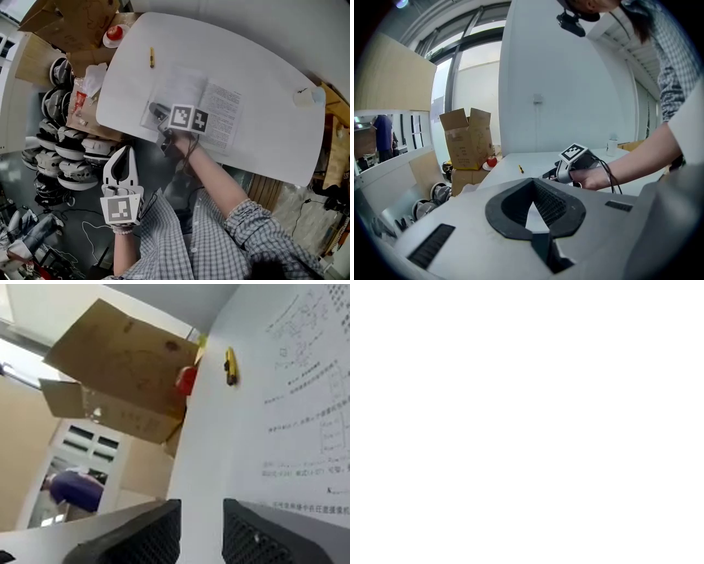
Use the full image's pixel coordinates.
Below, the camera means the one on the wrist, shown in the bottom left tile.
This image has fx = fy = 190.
Let me know the depth of the spot at pixel [262, 481].

132 millimeters.

Need the farther of the spot at pixel [210, 363] and the spot at pixel [65, 288] from the camera.

I think the spot at pixel [65, 288].

Now find how far the spot at pixel [289, 314] is from the spot at pixel [65, 288].

Roughly 1253 millimeters.

If you measured straight from the spot at pixel [315, 502] to the spot at pixel [62, 303] with a ruler, what would you get?

They're about 1431 millimeters apart.

Which one is more distant from the lens: the spot at pixel [289, 314] or the spot at pixel [62, 303]?

That's the spot at pixel [62, 303].

Tell me the distance between the spot at pixel [42, 411] and the spot at pixel [210, 363].

The distance is about 1301 millimeters.

What's the range from the camera to the spot at pixel [315, 502]?

Around 84 millimeters.

Check whether the distance from the camera to the spot at pixel [42, 411] exceeds 3000 millimeters. Yes or no?

No

